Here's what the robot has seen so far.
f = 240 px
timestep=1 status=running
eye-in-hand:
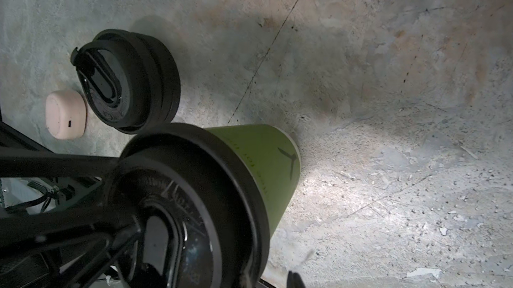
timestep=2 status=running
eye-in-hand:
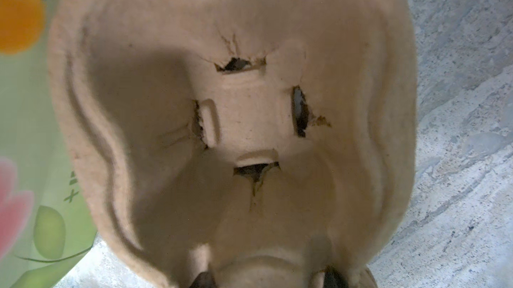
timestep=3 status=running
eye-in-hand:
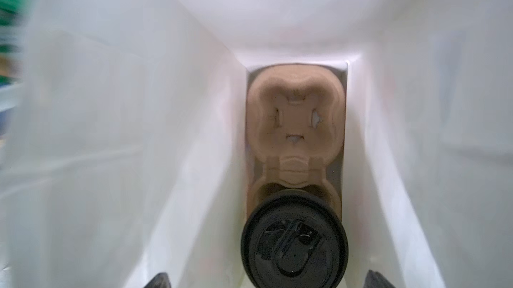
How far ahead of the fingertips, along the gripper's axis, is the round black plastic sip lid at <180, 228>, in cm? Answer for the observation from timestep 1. Around 1.0 cm.
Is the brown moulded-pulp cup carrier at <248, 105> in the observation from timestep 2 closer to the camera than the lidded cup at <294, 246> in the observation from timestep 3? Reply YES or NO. YES.
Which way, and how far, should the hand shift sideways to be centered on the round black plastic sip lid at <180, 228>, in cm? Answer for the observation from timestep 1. Left 3.2 cm.
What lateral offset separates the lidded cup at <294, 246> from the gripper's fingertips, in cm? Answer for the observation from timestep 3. Right 2.3 cm.
